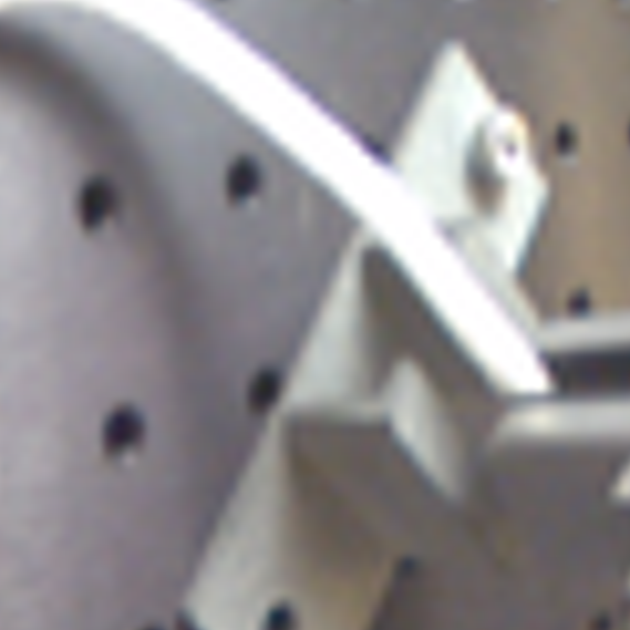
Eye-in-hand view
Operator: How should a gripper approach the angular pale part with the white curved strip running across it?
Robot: Approach it slowly and grip it gently, keeping clear of its edges and the curved strip.
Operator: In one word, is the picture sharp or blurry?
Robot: Blurry
Operator: In this picture, how far from the camera is the spot at (180, 304)?
Robot: 15.9 cm
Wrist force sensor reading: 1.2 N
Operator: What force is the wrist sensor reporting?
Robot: 1.2 N
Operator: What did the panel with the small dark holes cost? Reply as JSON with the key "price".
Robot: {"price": "can't tell from the photo"}
Operator: i need the depth for the spot at (542, 77)
Robot: 20.7 cm
